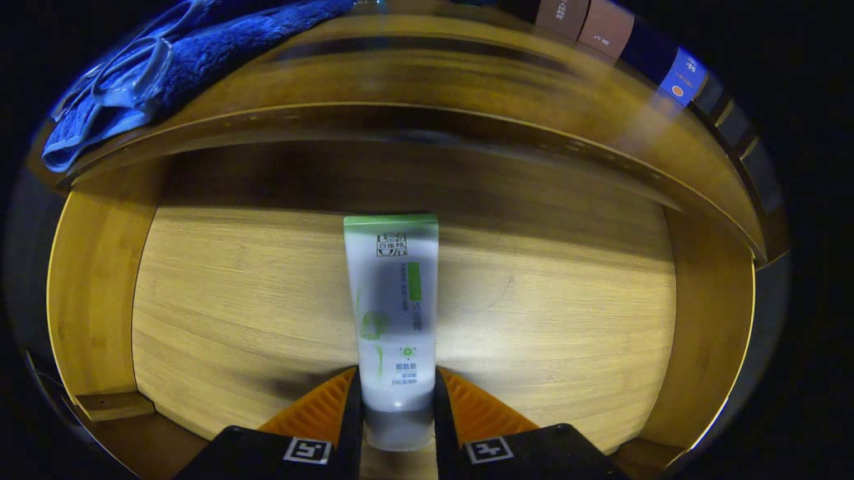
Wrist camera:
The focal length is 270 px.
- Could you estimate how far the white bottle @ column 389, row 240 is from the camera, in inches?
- About 4.9 in
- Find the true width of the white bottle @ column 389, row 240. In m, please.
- About 0.037 m
